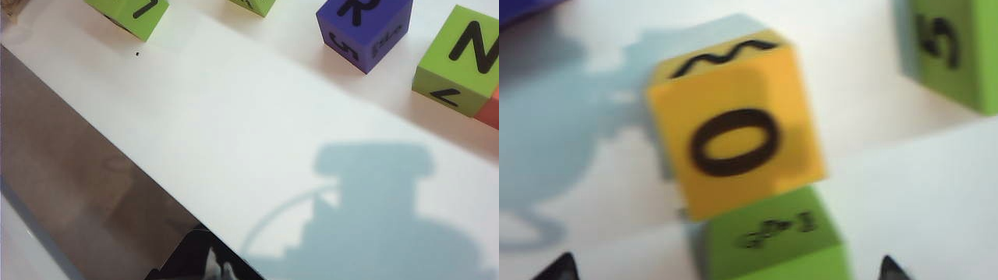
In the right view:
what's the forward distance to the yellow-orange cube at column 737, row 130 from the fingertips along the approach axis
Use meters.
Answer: approx. 0.065 m
